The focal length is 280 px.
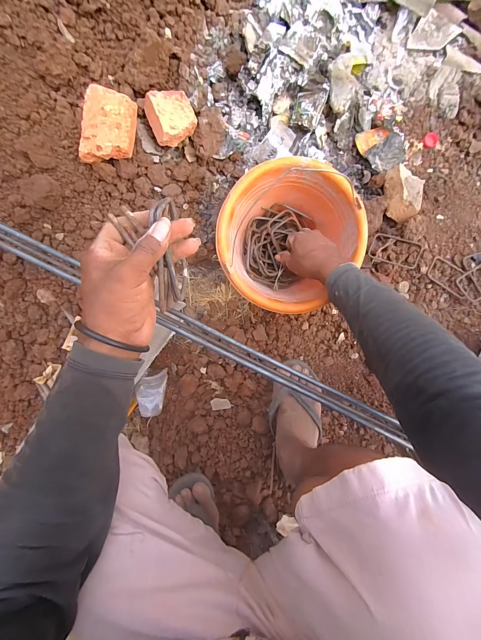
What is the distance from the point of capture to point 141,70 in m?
0.50

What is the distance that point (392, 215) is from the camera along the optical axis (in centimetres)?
60.4

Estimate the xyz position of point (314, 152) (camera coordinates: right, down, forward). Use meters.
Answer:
(0.159, -0.362, 0.599)

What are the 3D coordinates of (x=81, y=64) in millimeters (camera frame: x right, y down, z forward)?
(-288, -462, 502)

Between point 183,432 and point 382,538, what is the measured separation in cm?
50.2

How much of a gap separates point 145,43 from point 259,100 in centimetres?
22.5

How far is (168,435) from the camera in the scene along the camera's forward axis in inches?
24.06

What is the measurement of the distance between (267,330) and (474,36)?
80.6 cm

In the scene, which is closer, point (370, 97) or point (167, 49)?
point (167, 49)

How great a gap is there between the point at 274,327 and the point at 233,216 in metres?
0.25

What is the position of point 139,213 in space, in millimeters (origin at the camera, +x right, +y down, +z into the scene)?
(-98, -104, 271)

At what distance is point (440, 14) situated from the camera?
615 millimetres

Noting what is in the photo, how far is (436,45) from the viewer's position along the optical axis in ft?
2.07

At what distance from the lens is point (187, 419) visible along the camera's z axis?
1.999ft

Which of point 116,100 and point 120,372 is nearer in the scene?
point 120,372

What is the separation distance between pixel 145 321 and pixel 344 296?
274 millimetres

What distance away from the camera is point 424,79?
0.64 m

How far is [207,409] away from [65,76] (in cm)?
68.2

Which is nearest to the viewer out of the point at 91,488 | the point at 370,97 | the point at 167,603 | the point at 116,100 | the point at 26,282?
the point at 91,488

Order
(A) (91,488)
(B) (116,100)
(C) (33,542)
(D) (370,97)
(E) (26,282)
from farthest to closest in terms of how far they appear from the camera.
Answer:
(D) (370,97) → (E) (26,282) → (B) (116,100) → (A) (91,488) → (C) (33,542)

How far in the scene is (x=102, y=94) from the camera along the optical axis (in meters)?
0.47

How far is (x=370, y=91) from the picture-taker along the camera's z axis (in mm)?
633

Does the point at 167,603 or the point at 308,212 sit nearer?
the point at 167,603
